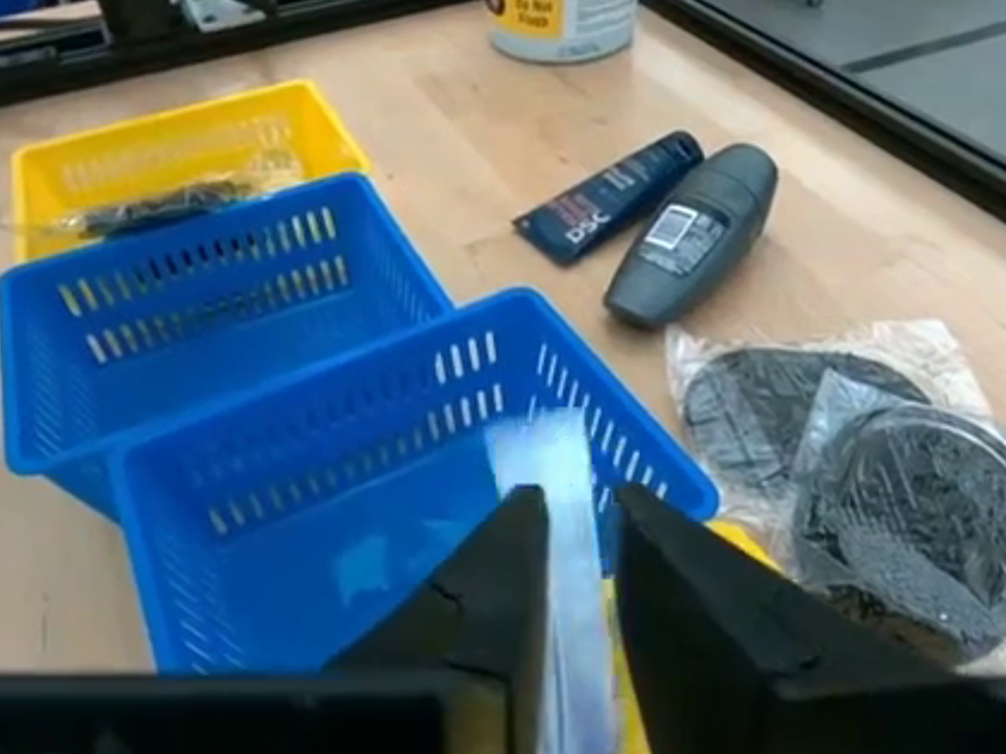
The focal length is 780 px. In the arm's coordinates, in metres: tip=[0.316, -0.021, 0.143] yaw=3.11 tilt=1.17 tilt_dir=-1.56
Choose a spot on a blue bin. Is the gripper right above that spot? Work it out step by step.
Blue bin: at (168, 317)
Where the gripper would land: below the image
Gap right in the image ≈ -0.168 m
Gap up in the image ≈ 0.200 m
Image right, in the arm's axes = (cos(yaw), sin(yaw)) = (cos(3.11), sin(3.11)) = (-1.000, 0.032)
Image up, in the arm's axes = (-sin(yaw), cos(yaw)) = (-0.032, -1.000)
Move = gap right × image right + gap up × image up = -0.168 × (-1.000, 0.032) + 0.200 × (-0.032, -1.000) = (0.162, -0.205) m
New position = tip + move = (0.316, -0.021) + (0.162, -0.205) = (0.478, -0.226) m
Distance to move = √(0.162² + (-0.205)²) = 0.261 m
Lined up (within 0.02 m)? 0.261 ≥ 0.02, so no
